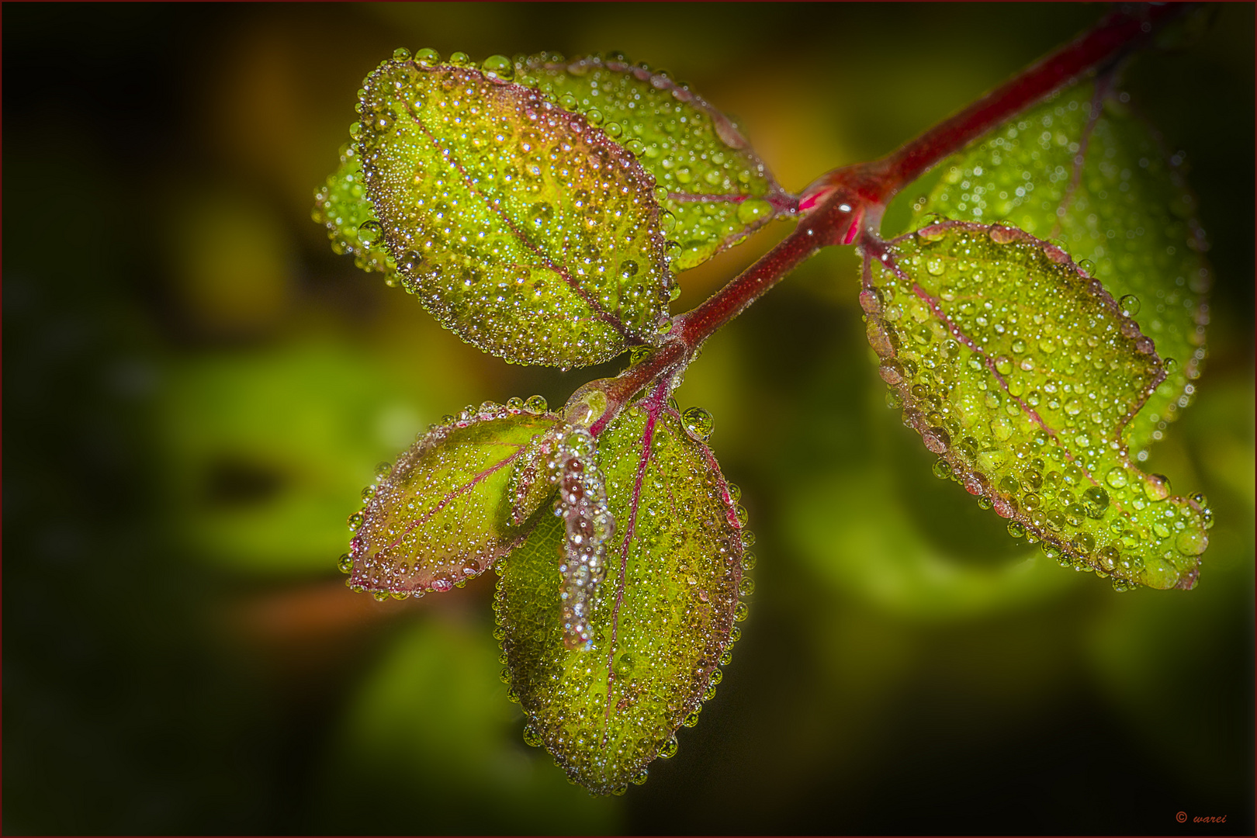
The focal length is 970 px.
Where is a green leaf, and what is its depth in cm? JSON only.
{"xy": [630, 607], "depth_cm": 4.1}
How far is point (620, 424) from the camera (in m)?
0.042
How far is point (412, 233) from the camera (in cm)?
3.9
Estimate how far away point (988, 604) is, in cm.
5.7
